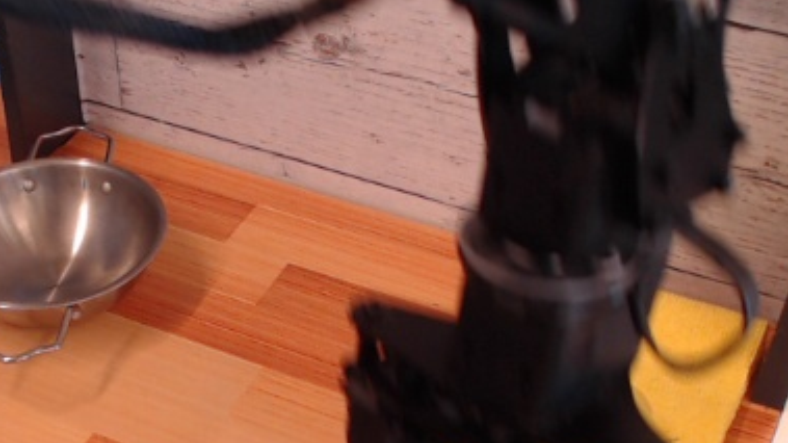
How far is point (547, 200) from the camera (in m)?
0.267
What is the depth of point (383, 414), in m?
0.333
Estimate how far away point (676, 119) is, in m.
0.266
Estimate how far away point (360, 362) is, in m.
0.349
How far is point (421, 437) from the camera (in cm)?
35.1
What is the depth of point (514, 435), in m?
0.306
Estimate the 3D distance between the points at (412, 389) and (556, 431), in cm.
4.9
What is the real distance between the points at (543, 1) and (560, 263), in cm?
7.3
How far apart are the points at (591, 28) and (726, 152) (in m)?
0.072
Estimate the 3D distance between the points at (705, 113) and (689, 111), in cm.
0.4
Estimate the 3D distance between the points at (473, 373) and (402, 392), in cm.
3.4
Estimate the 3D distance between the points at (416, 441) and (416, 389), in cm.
1.7
